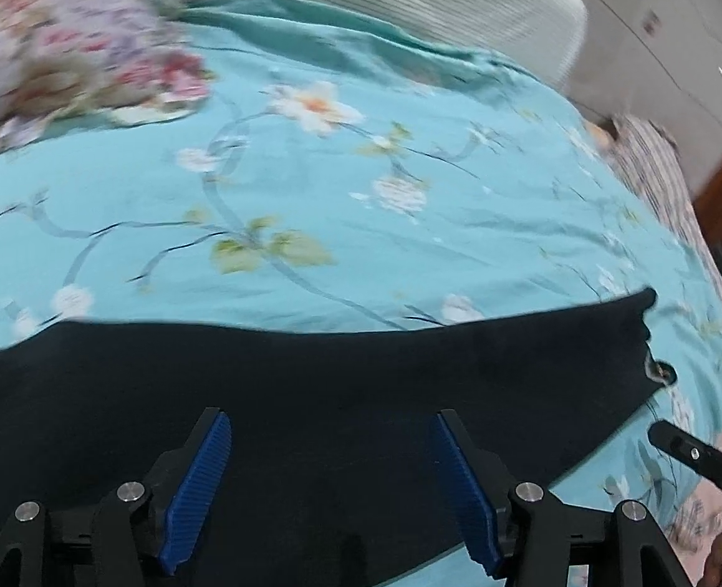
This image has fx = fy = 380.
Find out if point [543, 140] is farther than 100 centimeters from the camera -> No.
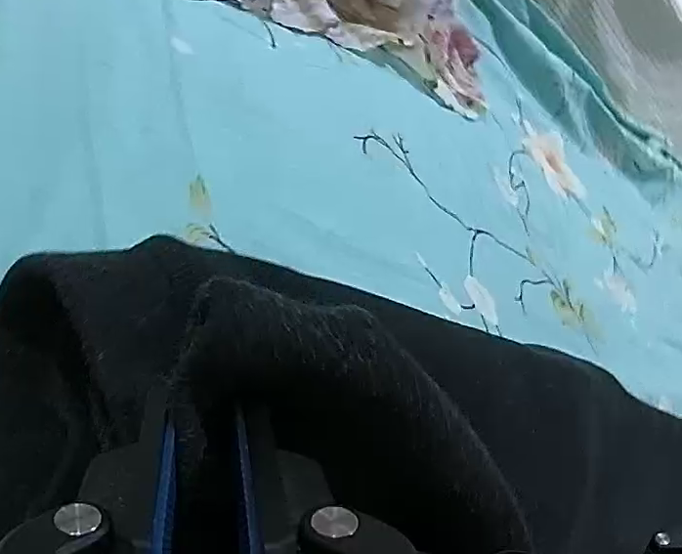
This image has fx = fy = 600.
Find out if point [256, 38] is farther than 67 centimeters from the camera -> No.
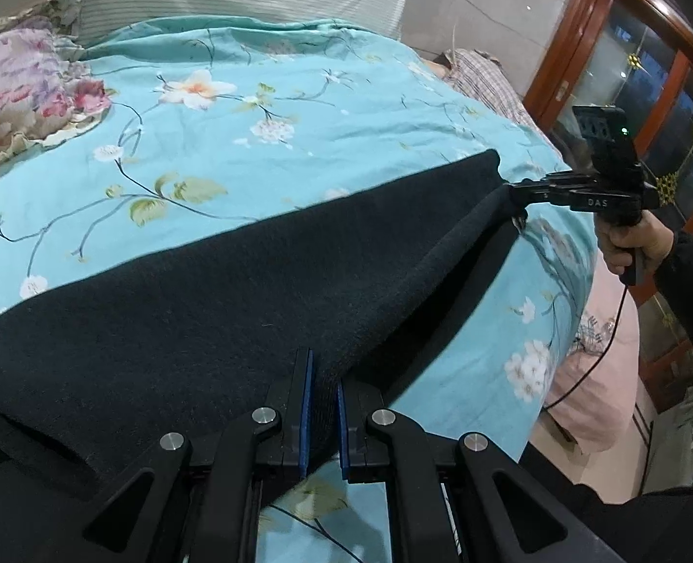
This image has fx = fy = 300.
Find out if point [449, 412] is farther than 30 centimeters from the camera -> No.
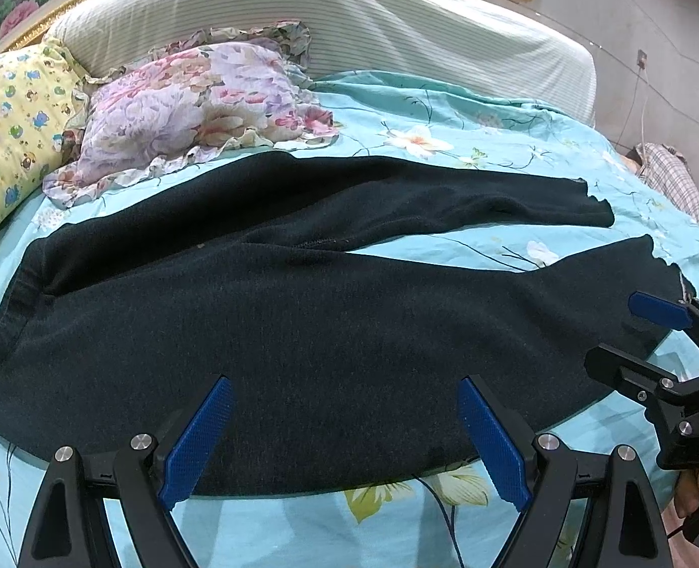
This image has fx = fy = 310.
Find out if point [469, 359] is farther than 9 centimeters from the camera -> Yes.
